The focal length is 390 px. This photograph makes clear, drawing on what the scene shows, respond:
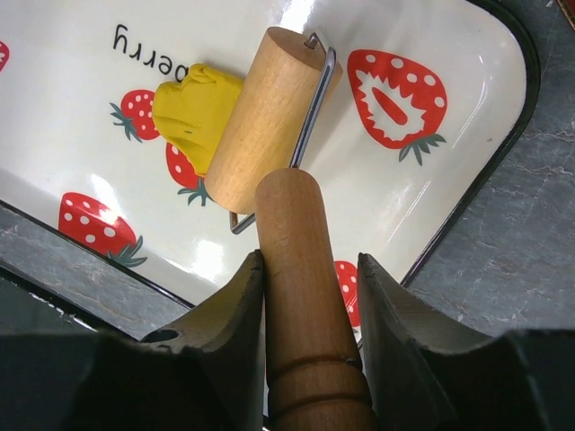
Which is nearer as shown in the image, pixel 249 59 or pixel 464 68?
pixel 464 68

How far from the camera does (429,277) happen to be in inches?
9.67

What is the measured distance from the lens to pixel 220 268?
0.298 metres

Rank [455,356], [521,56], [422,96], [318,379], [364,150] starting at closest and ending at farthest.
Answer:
1. [455,356]
2. [318,379]
3. [521,56]
4. [422,96]
5. [364,150]

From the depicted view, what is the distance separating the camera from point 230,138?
0.660 feet

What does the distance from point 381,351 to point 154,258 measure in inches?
9.95

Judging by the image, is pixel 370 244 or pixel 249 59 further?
pixel 370 244

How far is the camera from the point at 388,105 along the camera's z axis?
8.07 inches

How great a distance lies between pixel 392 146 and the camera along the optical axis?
0.214 meters

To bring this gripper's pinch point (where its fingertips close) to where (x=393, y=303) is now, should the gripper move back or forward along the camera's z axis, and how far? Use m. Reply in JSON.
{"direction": "back", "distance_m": 0.056}

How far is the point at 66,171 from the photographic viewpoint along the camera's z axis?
306 millimetres

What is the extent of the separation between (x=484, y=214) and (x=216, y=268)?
0.630ft

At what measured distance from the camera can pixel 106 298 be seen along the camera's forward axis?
365mm

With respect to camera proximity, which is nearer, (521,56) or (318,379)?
(318,379)

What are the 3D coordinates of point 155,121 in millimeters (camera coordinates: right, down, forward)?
(-82, -59, 252)

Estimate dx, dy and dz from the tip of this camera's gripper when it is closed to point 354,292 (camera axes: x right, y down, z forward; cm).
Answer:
(3.4, 3.5, 11.6)

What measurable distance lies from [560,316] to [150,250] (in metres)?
0.292

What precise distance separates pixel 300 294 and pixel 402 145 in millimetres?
128

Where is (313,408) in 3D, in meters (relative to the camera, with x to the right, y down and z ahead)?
(0.006, 0.047, 0.094)

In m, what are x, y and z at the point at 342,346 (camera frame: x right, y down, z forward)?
(0.016, 0.036, 0.107)

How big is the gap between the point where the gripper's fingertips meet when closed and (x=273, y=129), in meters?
0.073

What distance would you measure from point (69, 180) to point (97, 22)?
123 millimetres

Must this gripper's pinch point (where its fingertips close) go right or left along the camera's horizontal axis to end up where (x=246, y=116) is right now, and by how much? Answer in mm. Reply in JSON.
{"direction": "left", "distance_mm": 32}

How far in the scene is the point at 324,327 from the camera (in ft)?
0.360

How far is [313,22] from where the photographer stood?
201mm

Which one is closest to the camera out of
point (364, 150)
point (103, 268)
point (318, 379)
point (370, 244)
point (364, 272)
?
point (318, 379)

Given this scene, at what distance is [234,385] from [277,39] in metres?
0.145
